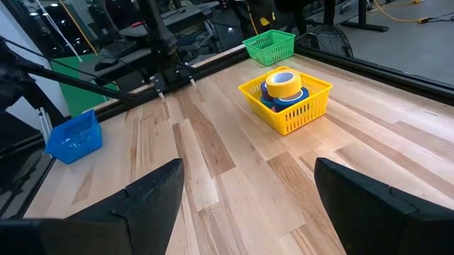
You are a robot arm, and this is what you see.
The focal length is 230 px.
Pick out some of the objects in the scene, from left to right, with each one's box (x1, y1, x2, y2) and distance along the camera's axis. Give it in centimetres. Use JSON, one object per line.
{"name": "blue plastic basket", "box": [45, 110, 103, 164], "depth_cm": 53.4}
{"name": "yellow plastic basket", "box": [239, 67, 332, 135], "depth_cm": 37.4}
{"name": "green plastic basket", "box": [243, 30, 295, 66], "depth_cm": 63.5}
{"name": "blue tape roll", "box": [260, 81, 274, 102], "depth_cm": 44.0}
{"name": "yellow tape roll", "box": [266, 70, 302, 98], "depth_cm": 38.2}
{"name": "blue tape roll", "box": [274, 88, 309, 112], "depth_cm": 38.6}

